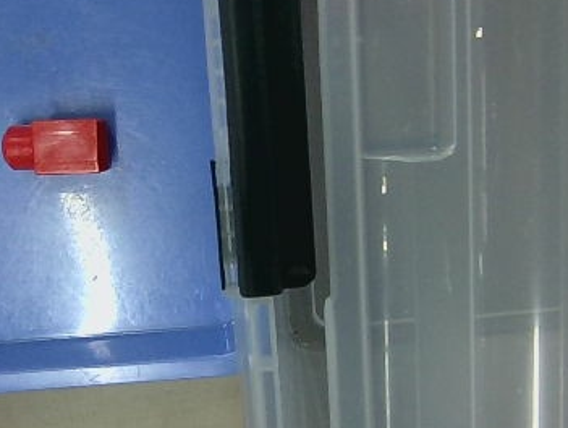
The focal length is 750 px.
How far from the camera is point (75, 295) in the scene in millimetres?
466

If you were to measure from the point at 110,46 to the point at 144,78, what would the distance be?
2.7 centimetres

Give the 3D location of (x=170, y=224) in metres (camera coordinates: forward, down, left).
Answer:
(0.465, 0.007, 0.071)

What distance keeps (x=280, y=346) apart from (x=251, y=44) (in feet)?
0.400

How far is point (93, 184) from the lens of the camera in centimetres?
45.8

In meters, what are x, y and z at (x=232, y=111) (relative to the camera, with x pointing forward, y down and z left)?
(0.290, -0.040, 0.020)

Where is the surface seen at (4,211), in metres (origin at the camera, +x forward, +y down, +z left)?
(0.457, -0.001, 0.173)

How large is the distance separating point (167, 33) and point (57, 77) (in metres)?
0.071

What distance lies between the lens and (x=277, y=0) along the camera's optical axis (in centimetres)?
29.0

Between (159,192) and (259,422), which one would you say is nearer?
(259,422)

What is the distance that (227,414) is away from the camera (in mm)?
484

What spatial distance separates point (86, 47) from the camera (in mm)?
447

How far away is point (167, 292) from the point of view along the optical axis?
1.542 feet

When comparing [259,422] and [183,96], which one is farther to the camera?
[183,96]

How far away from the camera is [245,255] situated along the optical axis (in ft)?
0.967

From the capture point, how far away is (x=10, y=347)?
46.4cm

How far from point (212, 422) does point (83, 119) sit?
21.0 centimetres

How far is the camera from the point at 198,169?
0.462m

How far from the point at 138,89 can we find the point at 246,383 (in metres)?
0.216

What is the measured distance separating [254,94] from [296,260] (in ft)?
0.224
